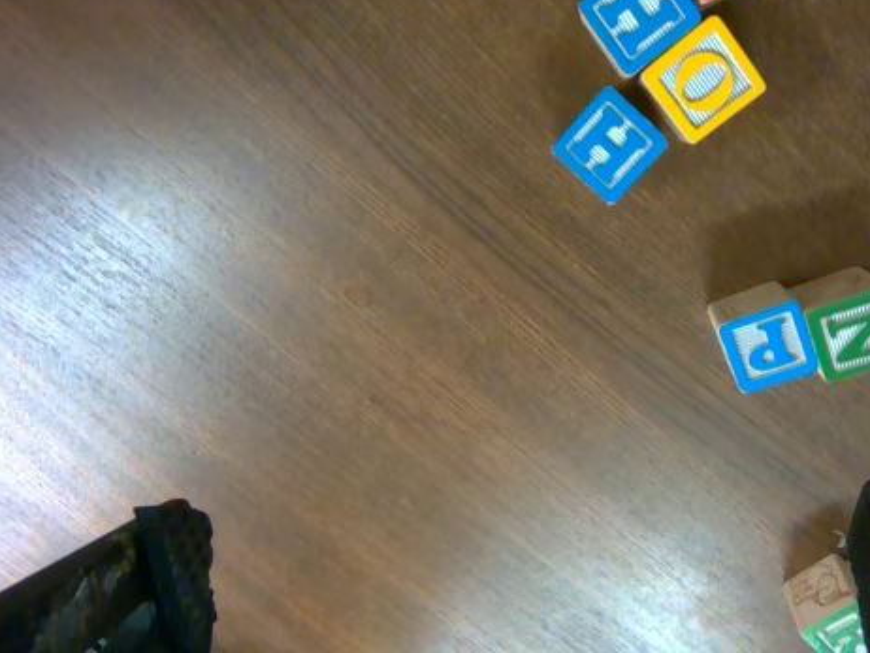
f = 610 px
Prompt: The green-faced wooden cube at (846, 302) is fixed in place; which horizontal direction should the yellow-faced cube at (701, 79) be shifted to reach it?
1. right 2. left
Response: 1

Prompt: The blue-faced wooden letter cube at (612, 143) doesn't move. Which direction in the frame, up or down, does the green-faced wooden cube at (846, 302) have to travel to reach it?
1. up 2. down
Response: 1

Prompt: To get the green-faced wooden cube at (846, 302) over to the blue-faced wooden letter cube at (612, 143), would it have to go right or left in the image?
1. left 2. right
Response: 1

